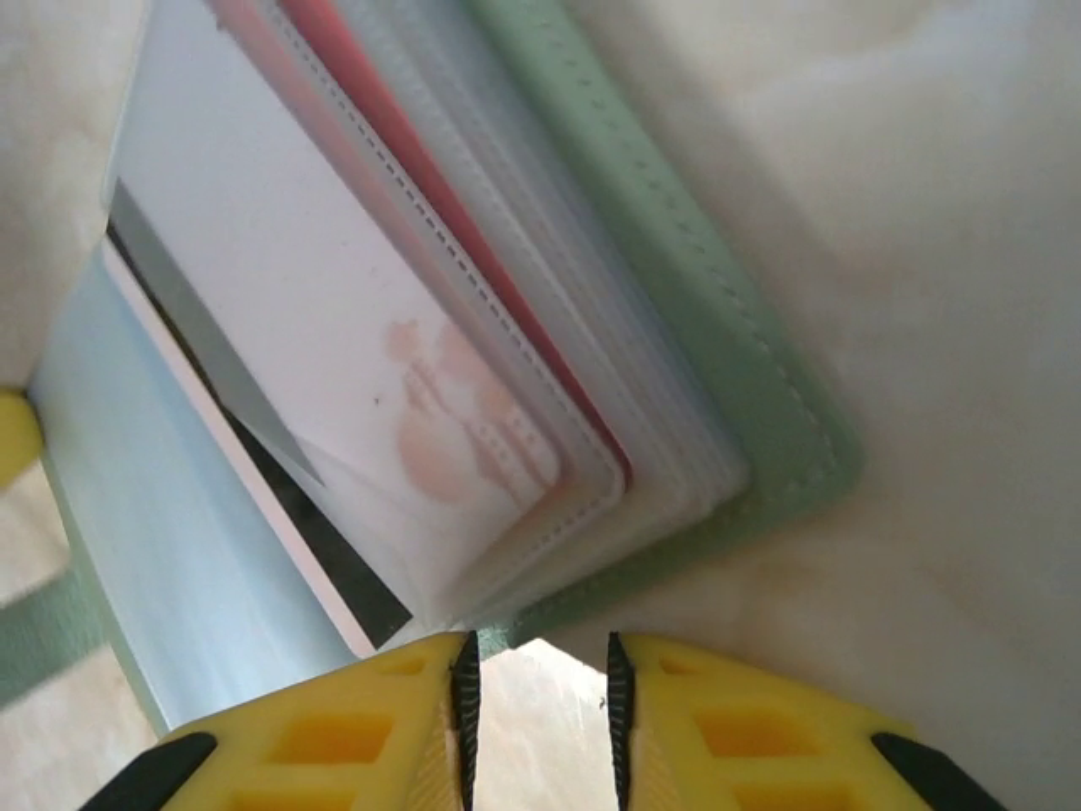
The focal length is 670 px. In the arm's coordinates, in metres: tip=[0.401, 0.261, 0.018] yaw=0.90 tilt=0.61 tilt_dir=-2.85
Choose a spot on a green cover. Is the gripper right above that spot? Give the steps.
Green cover: pixel (801, 448)
Spot straight below the gripper: (564, 646)
Gap right in the image ≈ 0.032 m
Gap up in the image ≈ 0.032 m
Image right, in the arm's axes = (cos(yaw), sin(yaw)) = (cos(0.90), sin(0.90)) = (0.622, 0.783)
Image up, in the arm's axes = (-sin(yaw), cos(yaw)) = (-0.783, 0.622)
Move = gap right · image right + gap up · image up = 0.032 · (0.622, 0.783) + 0.032 · (-0.783, 0.622) = (-0.005, 0.045) m
Goal = tip + move = (0.401, 0.261) + (-0.005, 0.045) = (0.396, 0.306) m
Distance to move = √((-0.005)² + 0.045²) = 0.045 m
Lined up (within 0.02 m)? 0.045 ≥ 0.02, so no
